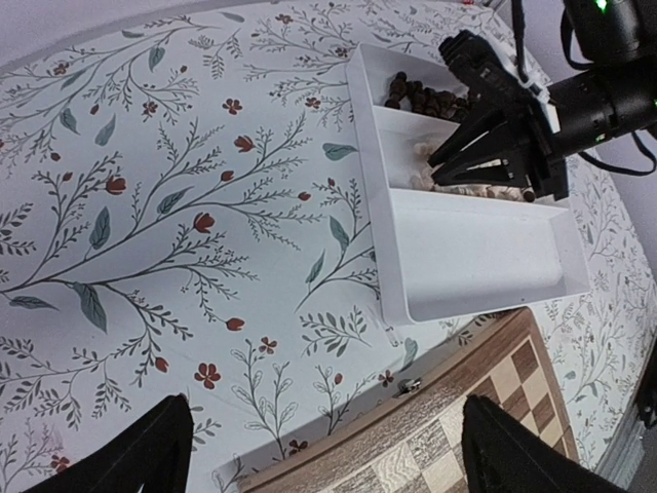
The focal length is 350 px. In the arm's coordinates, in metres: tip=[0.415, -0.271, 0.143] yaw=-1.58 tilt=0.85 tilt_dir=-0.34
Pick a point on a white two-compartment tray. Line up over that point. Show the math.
White two-compartment tray: at (457, 256)
Where the gripper would land: (256, 385)
Gap right in the image ≈ 0.174 m
Gap up in the image ≈ 0.107 m
Image right, in the arm's axes = (cos(yaw), sin(yaw)) = (cos(-1.58), sin(-1.58)) = (-0.009, -1.000)
Image up, in the arm's axes = (-sin(yaw), cos(yaw)) = (1.000, -0.009)
Move = gap right * image right + gap up * image up = 0.174 * (-0.009, -1.000) + 0.107 * (1.000, -0.009) = (0.105, -0.175) m
Goal = tip + move = (0.415, -0.271) + (0.105, -0.175) = (0.520, -0.446) m
Length of the move = sqrt(0.105^2 + (-0.175)^2) = 0.204 m
Lined up to begin with (within 0.02 m)? 0.204 >= 0.02, so no
